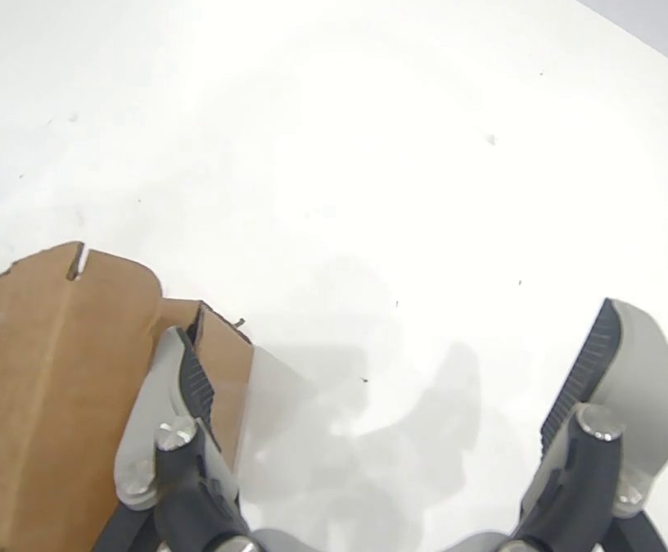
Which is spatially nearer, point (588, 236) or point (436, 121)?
point (588, 236)

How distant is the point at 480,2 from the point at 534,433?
0.34 meters

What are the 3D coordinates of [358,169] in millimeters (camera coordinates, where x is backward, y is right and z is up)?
(-260, 19, 70)

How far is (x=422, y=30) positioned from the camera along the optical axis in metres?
0.31

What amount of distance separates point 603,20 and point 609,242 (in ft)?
0.71

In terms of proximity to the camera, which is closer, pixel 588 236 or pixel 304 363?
pixel 304 363

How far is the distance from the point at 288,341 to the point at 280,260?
4.9 cm

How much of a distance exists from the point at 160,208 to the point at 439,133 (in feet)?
0.62

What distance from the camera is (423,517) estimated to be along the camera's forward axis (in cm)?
18.3

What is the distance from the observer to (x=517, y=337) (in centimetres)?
21.7

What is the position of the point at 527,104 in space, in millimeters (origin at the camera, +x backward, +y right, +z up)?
(-283, 145, 127)

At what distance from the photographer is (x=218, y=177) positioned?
0.26 meters

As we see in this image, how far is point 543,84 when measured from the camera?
11.42 inches

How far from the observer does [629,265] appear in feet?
0.77

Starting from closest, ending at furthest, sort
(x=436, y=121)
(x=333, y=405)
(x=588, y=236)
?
1. (x=333, y=405)
2. (x=588, y=236)
3. (x=436, y=121)

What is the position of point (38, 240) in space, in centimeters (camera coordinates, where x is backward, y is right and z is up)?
(-24.1, -17.2, 2.1)

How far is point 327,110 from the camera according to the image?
0.28 m

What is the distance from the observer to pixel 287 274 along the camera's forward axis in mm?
233

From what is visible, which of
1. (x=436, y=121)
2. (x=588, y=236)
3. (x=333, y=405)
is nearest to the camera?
(x=333, y=405)

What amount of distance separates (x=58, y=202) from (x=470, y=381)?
0.27 m

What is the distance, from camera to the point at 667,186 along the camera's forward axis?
0.26 meters

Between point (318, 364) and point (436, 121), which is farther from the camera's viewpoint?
point (436, 121)

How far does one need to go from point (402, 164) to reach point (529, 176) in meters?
0.09
